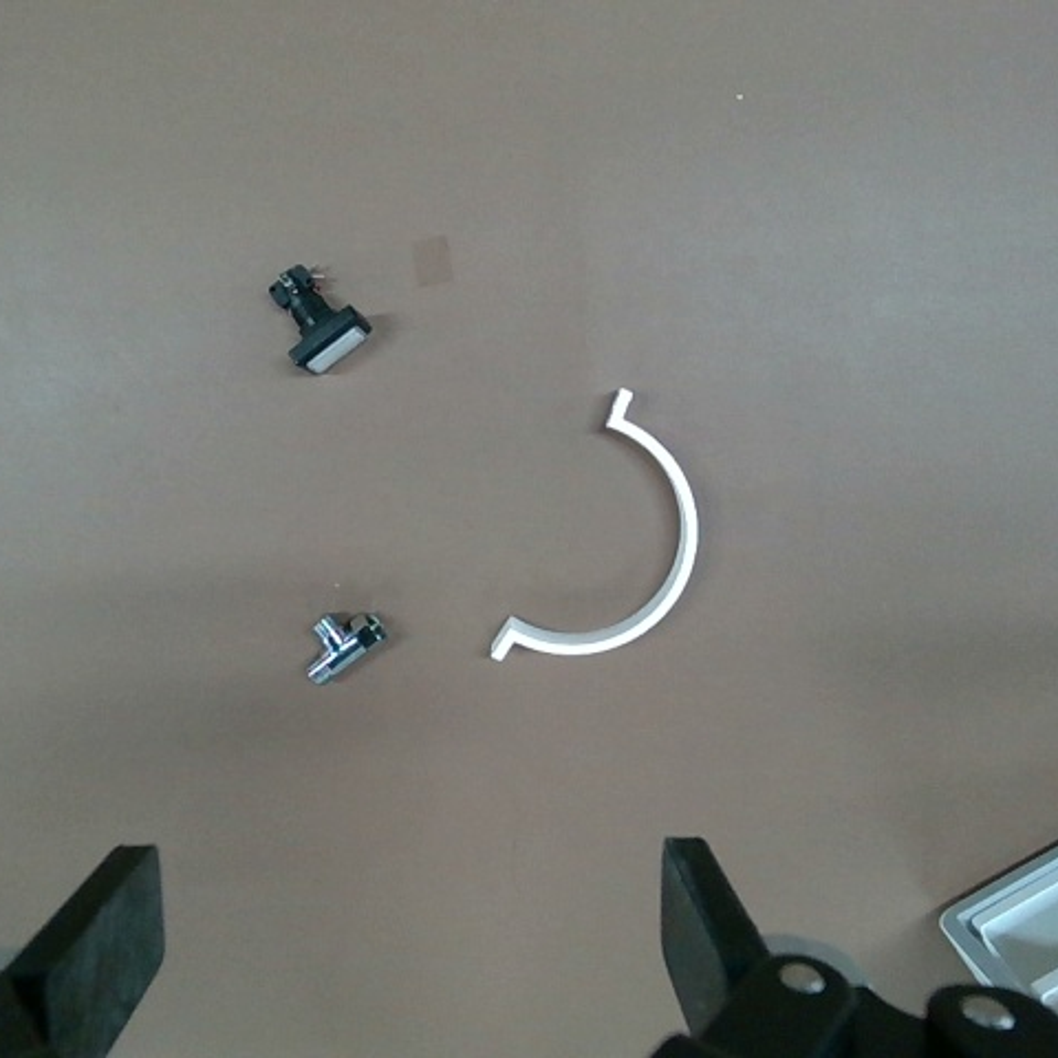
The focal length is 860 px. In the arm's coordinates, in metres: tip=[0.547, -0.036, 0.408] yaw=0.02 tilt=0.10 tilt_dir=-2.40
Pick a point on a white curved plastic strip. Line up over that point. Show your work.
White curved plastic strip: pixel (519, 633)
Going straight down, the gripper lands at: (498, 538)
Offset right in the image ≈ 0.013 m
Offset up in the image ≈ -0.061 m
Image right, in the arm's axes = (cos(yaw), sin(yaw)) = (cos(0.02), sin(0.02)) = (1.000, 0.020)
Image up, in the arm's axes = (-sin(yaw), cos(yaw)) = (-0.020, 1.000)
Move = offset right × image right + offset up × image up = 0.013 × (1.000, 0.020) + (-0.061) × (-0.020, 1.000) = (0.014, -0.061) m
Target = tip + move = (0.547, -0.036) + (0.014, -0.061) = (0.561, -0.097) m
Distance to move = √(0.014² + (-0.061)²) = 0.063 m
Lined up before the move (within 0.02 m)? 0.063 ≥ 0.02, so no
